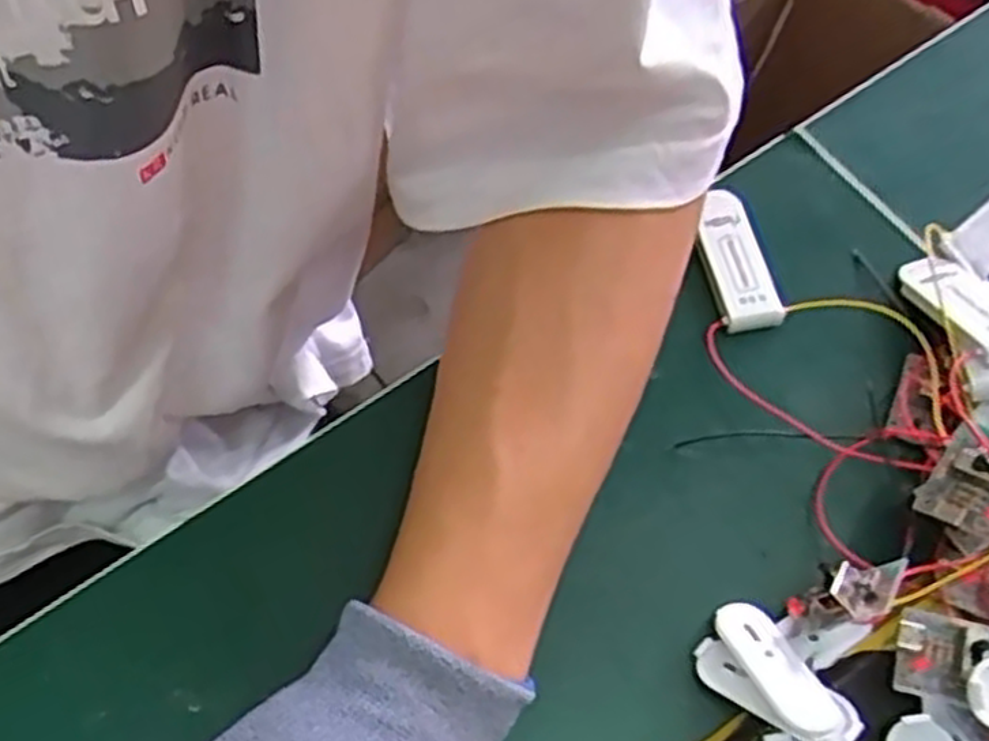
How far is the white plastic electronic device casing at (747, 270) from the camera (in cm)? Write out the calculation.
Opposite edges: (707, 193), (762, 330)
Real size ~ 5.4 cm
Apparent size = sqrt((762 - 707)**2 + (330 - 193)**2) = 148 px
Focal length ~ 960 px
Depth = focal length * real size / apparent size = 960 * 5.4 / 148 = 35.0 cm
